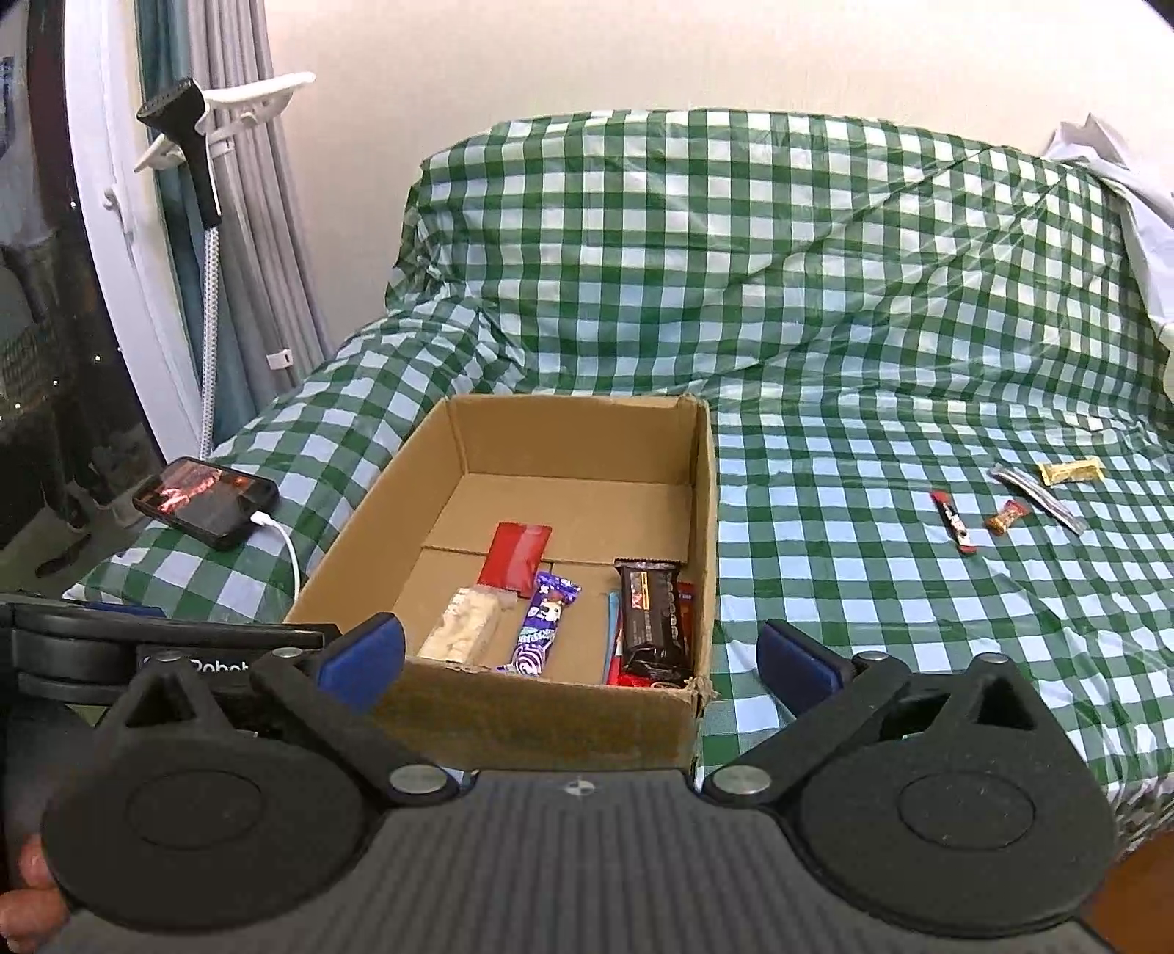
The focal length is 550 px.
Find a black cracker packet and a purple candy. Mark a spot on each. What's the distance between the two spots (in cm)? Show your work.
Black cracker packet: at (654, 637), depth ≈ 38.6 cm
Purple candy: at (552, 591), depth ≈ 44.3 cm
Offset in the image plane ≈ 8.0 cm
Depth offset = 44.3 - 38.6 = 5.7 cm
Distance = sqrt(offset in the image plane^2 + depth offset^2) = sqrt(8.0^2 + 5.7^2) = 9.8 cm
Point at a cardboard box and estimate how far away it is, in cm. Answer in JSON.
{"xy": [617, 472], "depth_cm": 59.4}
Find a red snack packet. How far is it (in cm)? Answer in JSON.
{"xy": [515, 551], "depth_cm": 50.0}
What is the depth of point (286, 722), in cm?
7.0
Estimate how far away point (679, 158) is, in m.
0.67
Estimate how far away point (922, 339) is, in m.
0.68
